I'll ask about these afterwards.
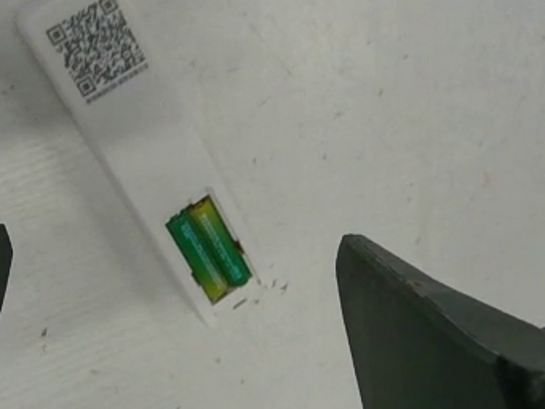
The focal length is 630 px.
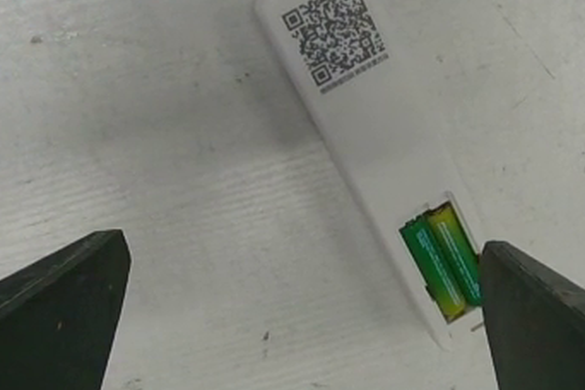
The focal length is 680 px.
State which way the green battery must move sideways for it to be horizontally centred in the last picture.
Left.

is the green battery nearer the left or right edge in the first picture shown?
Left.

